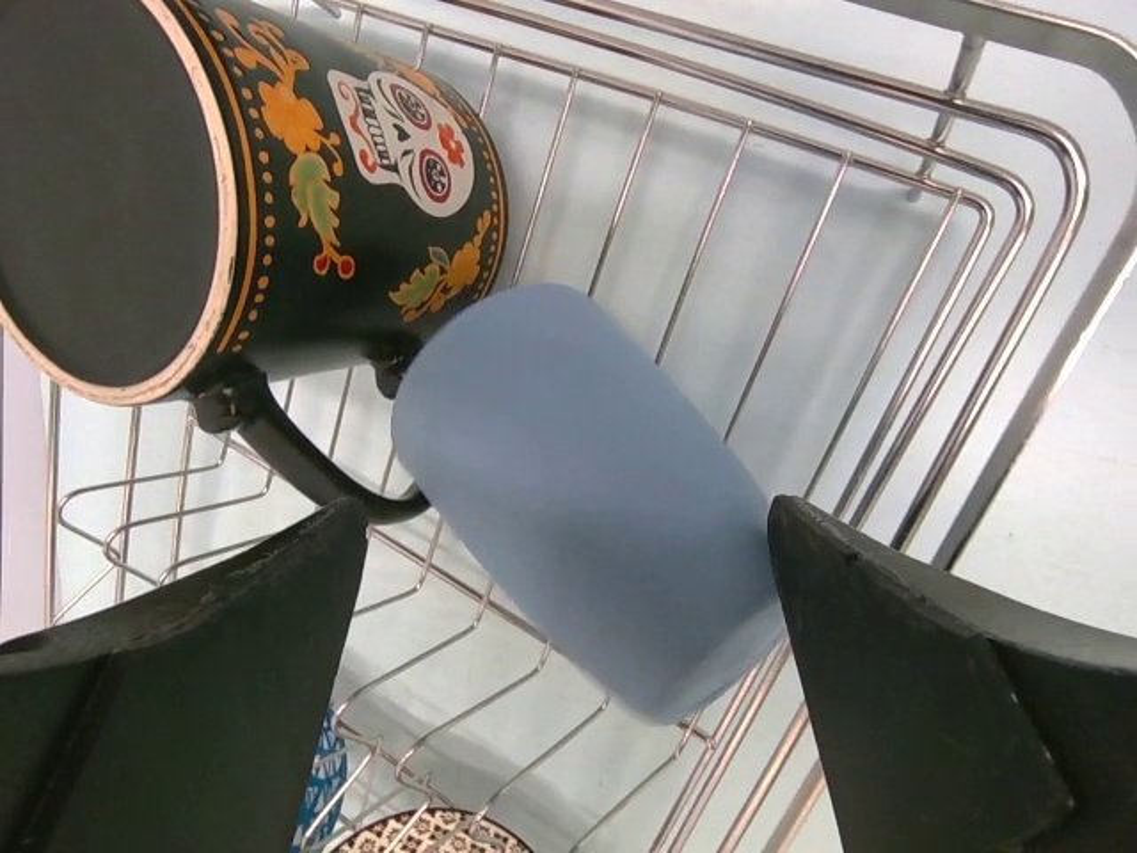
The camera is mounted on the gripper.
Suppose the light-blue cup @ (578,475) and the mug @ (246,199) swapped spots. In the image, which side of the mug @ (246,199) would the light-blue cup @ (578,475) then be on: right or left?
Left
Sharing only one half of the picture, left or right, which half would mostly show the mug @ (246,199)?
Left
